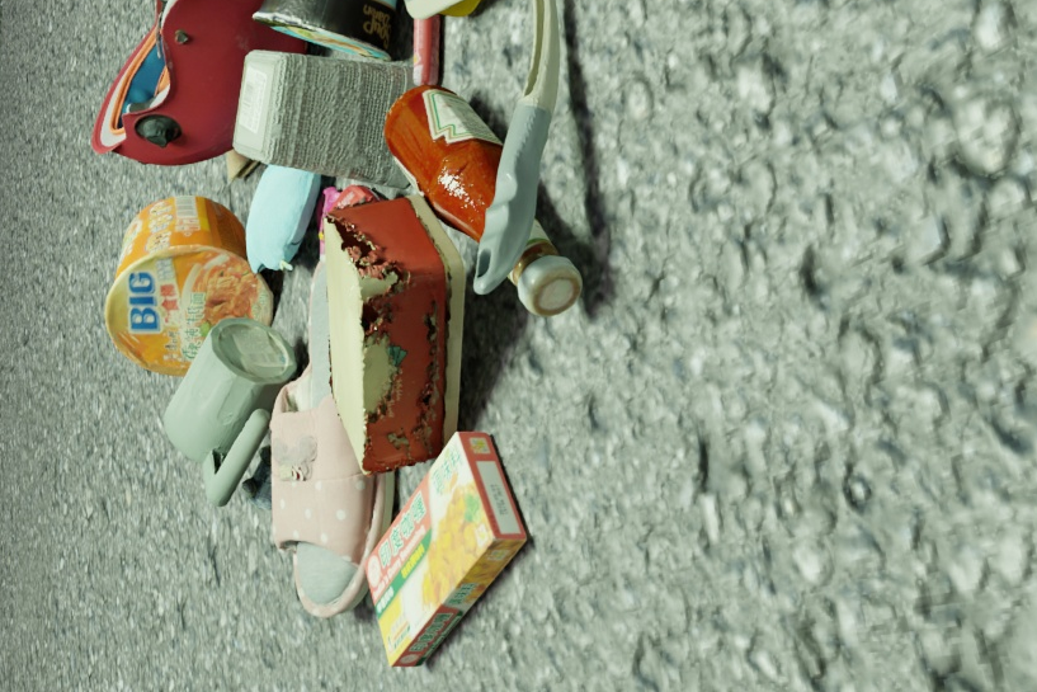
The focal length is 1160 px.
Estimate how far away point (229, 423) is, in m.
0.929
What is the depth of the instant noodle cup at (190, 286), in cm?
109.5
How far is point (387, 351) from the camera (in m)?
0.686
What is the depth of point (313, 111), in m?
0.811
